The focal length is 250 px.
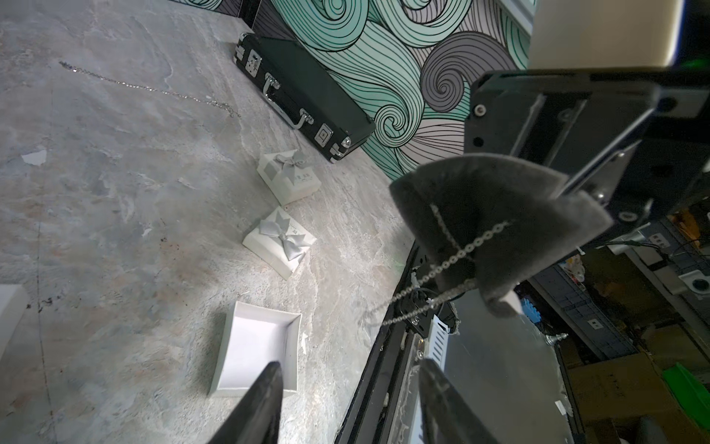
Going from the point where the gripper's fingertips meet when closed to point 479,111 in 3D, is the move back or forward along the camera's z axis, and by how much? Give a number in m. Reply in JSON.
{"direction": "forward", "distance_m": 0.046}

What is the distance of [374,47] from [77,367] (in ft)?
2.395

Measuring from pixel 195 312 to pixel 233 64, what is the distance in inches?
19.41

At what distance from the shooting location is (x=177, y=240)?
271 mm

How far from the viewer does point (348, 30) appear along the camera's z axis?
630 mm

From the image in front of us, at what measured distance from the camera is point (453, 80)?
59.4 centimetres

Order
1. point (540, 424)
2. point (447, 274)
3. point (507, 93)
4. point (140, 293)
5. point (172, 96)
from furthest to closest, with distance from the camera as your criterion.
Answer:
1. point (540, 424)
2. point (172, 96)
3. point (140, 293)
4. point (507, 93)
5. point (447, 274)

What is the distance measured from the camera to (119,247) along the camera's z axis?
237mm

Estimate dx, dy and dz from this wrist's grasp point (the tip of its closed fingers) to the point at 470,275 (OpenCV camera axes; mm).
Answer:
(48, -32, 5)

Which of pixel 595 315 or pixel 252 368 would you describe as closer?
pixel 252 368

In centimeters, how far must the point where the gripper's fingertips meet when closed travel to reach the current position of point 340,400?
23.3

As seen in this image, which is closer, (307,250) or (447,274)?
(447,274)

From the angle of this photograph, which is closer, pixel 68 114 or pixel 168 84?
pixel 68 114

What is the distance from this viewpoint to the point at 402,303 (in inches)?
16.60

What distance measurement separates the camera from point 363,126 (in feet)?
1.938

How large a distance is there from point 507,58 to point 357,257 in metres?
0.524

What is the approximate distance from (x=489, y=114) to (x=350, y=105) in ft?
1.728

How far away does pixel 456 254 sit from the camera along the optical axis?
97 mm

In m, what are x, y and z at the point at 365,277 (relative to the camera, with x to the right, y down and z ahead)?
(0.024, 0.079, 0.413)

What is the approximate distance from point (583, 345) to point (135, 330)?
7.946 ft

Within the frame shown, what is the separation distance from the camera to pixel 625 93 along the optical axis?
0.101 m

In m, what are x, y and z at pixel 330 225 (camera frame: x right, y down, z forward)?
(-0.034, -0.002, 0.432)

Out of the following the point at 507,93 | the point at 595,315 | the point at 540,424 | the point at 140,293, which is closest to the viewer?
the point at 507,93

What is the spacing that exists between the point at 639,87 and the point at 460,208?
0.092 meters

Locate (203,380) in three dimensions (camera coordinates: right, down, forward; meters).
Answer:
(-0.131, 0.129, 0.222)

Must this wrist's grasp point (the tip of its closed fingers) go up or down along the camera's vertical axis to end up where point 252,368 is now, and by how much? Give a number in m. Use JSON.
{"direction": "down", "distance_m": 0.082}

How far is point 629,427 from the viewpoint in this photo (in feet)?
4.576
